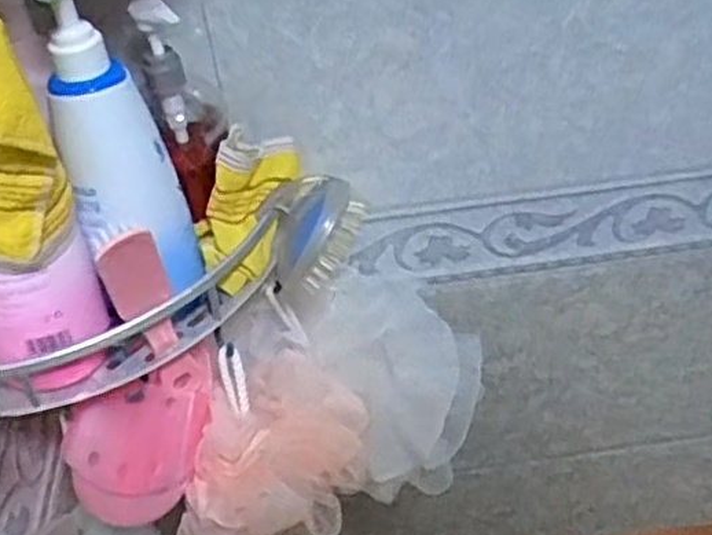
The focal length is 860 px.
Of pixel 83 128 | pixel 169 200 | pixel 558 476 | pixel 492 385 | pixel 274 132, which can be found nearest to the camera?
pixel 83 128

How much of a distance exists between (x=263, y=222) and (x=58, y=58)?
0.564 ft

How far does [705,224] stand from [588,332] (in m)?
0.15

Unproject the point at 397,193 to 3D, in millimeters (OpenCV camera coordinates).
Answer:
(32, -57, 651)

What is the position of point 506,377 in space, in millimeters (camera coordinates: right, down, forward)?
(146, 106, 833)

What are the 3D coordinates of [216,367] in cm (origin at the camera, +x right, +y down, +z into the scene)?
(-9.6, 6.9, 59.9)

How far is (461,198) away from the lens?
0.66 m

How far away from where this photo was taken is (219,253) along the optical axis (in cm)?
56.8

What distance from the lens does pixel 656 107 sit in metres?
0.59

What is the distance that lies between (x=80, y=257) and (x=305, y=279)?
0.15 m

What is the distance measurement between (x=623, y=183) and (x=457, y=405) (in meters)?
0.21

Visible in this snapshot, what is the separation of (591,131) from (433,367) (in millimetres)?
208

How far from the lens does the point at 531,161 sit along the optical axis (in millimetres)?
629

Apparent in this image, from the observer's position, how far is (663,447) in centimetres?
94.2

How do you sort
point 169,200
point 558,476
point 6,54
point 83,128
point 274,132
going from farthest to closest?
point 558,476, point 274,132, point 169,200, point 83,128, point 6,54

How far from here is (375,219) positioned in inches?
26.38

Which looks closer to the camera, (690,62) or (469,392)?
(690,62)

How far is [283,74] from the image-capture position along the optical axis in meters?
0.58

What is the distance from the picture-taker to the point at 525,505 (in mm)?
991

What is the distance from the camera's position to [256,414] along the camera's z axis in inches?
23.68

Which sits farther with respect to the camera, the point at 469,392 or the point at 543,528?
the point at 543,528

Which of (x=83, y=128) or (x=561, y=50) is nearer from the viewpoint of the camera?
(x=83, y=128)

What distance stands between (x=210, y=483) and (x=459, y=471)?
1.395 ft
